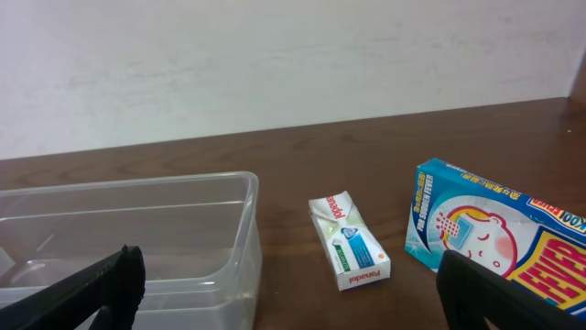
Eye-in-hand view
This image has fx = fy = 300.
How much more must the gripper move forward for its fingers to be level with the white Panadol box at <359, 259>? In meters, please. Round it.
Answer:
Along the gripper's pointing direction, the white Panadol box at <359, 259> lies ahead of the fingertips by 0.14 m.
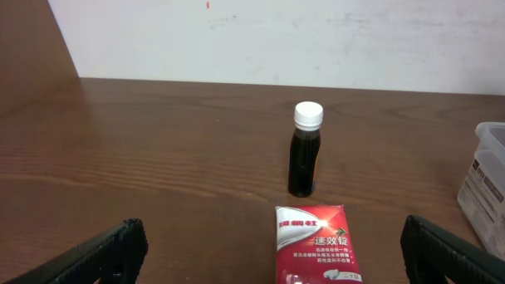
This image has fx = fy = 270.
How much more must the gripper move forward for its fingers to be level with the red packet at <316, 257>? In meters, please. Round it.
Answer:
Along the gripper's pointing direction, the red packet at <316, 257> lies ahead of the fingertips by 0.09 m.
